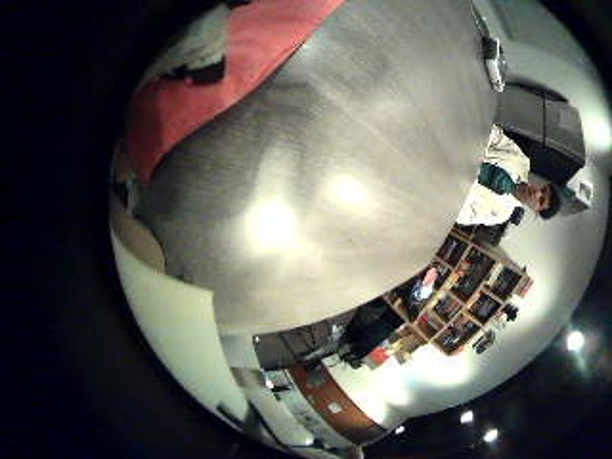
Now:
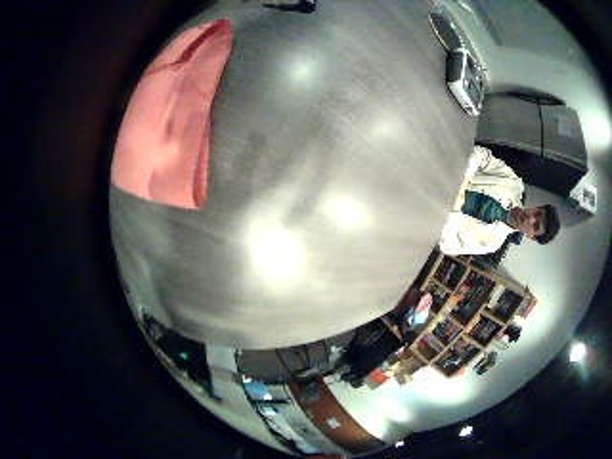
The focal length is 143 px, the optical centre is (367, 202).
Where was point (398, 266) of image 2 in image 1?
[446, 212]
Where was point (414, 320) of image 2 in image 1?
[419, 294]
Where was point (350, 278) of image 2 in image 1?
[422, 211]
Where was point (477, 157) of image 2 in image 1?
[492, 132]
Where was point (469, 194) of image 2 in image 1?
[484, 165]
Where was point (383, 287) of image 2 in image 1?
[433, 234]
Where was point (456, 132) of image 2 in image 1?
[487, 101]
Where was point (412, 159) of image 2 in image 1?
[469, 108]
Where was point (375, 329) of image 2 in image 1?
[378, 306]
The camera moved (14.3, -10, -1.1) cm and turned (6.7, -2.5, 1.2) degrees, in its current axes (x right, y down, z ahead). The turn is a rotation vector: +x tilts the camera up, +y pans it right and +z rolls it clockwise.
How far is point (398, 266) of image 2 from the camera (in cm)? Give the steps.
In image 1: (446, 212)
Lens distortion: too large to triangulate
Depth ≈ 33.9 cm
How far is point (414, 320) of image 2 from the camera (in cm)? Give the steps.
In image 1: (419, 294)
Lens distortion: too large to triangulate
Depth ≈ 108.0 cm
